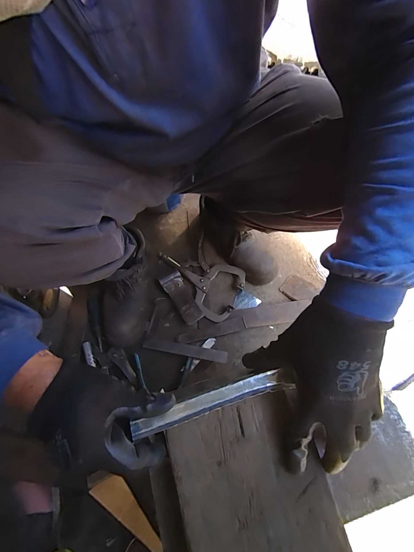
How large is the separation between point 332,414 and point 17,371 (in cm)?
31.2

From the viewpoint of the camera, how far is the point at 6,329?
0.251m

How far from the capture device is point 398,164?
20.2 centimetres

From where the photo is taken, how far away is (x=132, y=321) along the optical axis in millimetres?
579

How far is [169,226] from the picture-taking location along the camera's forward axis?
2.541 ft

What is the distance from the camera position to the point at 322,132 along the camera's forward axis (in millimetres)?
295

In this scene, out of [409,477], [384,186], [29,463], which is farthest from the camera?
[29,463]

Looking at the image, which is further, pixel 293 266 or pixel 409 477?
pixel 293 266

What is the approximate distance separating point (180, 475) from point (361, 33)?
44.0 cm

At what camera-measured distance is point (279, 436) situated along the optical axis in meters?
0.271

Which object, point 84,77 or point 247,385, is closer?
point 84,77

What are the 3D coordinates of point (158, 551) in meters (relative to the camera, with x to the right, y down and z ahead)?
(-0.088, 0.496, 0.440)

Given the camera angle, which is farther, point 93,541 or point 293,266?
point 293,266

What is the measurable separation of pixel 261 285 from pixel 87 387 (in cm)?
50.5

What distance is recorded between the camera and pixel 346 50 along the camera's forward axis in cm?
21.8

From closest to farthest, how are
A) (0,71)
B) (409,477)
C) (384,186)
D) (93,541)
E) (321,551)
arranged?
(0,71) < (384,186) < (321,551) < (409,477) < (93,541)

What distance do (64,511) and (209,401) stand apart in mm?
445

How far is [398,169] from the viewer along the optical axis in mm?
202

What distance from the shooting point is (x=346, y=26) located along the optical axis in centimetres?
20.3

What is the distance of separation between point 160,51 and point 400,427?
482 mm

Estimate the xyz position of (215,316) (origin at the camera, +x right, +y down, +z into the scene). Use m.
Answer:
(0.022, 0.103, 0.623)

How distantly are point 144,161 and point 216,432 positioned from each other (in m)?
0.364

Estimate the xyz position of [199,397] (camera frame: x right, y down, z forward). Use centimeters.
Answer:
(-0.8, 14.0, 28.3)
